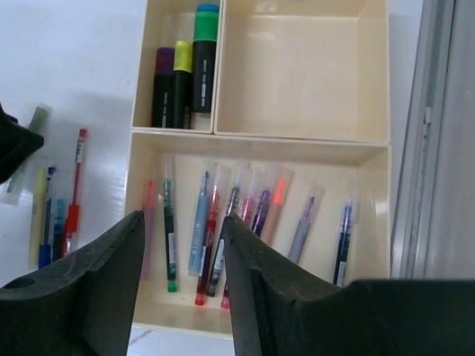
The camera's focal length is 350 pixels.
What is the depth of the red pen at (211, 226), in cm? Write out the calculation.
Real size ≈ 14.1 cm
Edge pixels: (199, 305), (221, 167)
Size in pixels = √((221 − 199)² + (305 − 167)²) = 140 px
Depth = focal length × real size / size in pixels = 350 × 14.1 / 140 = 35.2 cm
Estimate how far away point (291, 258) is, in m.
0.346
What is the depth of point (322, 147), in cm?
31.0
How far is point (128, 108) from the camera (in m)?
0.394
